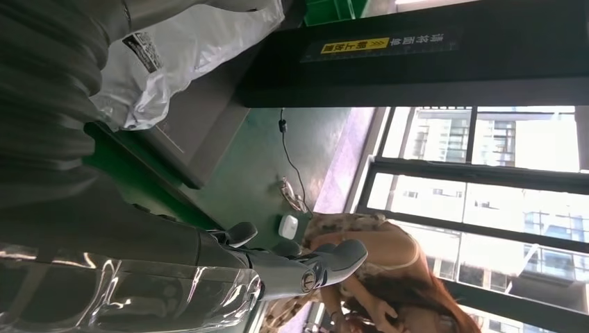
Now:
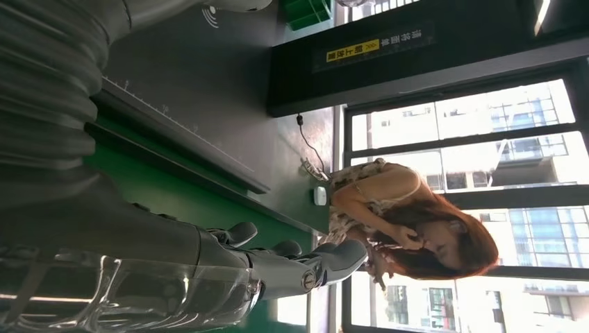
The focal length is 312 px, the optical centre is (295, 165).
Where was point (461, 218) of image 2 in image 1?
[455, 316]
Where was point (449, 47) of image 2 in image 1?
[474, 57]
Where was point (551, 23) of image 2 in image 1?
out of view
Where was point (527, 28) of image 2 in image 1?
out of view
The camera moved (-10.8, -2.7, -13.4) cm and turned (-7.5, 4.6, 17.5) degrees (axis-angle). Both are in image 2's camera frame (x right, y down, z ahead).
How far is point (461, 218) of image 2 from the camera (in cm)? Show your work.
Match in image 1: (455, 316)
Lens distortion: small
Without the rotation = (455, 316) rotated by (7.5, -4.6, -17.5) degrees = (448, 218)
Disparity in x = 448 - 461 = -13 px
Pixels from centre = 448 - 295 = 153 px
Depth = (focal length * move right - pixels from centre * move ahead) / disparity = (312 * (-10.8) - 153 * (-13.4)) / (-13) = (-3369.6 - (-2050.2)) / (-13) = -1319.4 / (-13) = 101.5 cm
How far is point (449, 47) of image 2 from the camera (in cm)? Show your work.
Match in image 1: (474, 57)
Lens distortion: small
Without the rotation = (474, 57) rotated by (7.5, -4.6, -17.5) degrees = (406, -33)
Disparity in y = -33 - 47 = -80 px
Pixels from centre = -33 - 165 = -198 px
Depth = (focal length * move down - pixels from centre * move ahead) / disparity = (312 * (-2.7) - (-198) * (-13.4)) / (-80) = (-842.4 - 2653.2) / (-80) = -3495.6 / (-80) = 43.7 cm
